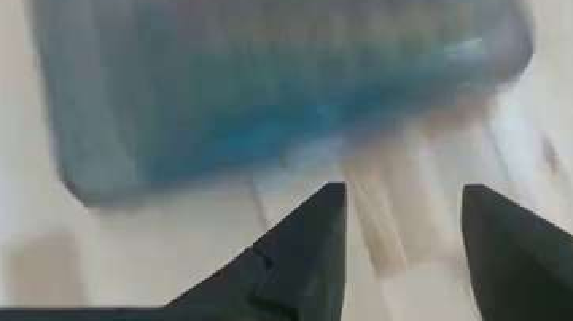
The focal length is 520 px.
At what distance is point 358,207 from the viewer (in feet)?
0.835

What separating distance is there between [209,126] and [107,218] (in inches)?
3.61

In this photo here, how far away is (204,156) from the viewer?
0.221m

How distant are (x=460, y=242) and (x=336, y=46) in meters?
0.113

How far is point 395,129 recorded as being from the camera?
25.7 centimetres

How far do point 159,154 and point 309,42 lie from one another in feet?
0.252

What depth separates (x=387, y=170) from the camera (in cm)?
25.5

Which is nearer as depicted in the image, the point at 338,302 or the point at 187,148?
the point at 338,302

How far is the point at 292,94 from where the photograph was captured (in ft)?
0.686

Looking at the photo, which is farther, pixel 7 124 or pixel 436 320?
pixel 7 124

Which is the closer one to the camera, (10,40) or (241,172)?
(241,172)

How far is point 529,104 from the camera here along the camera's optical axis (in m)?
0.246

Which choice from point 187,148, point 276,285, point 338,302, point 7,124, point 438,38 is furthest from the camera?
point 7,124

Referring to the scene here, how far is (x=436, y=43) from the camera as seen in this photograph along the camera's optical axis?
19.8 centimetres

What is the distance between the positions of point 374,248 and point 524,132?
94 millimetres

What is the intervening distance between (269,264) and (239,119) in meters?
0.146

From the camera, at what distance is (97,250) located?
0.898 feet

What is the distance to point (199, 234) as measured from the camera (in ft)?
0.873

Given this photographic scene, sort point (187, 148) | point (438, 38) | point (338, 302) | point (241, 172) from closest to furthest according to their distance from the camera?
point (338, 302) < point (438, 38) < point (187, 148) < point (241, 172)

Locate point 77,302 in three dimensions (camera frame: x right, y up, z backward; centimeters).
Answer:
(-9.9, -6.8, -27.2)

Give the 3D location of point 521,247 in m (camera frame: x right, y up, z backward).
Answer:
(0.035, -0.013, -0.074)

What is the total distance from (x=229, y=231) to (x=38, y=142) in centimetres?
11.3

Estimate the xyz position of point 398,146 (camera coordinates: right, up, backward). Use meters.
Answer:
(0.057, 0.007, -0.255)
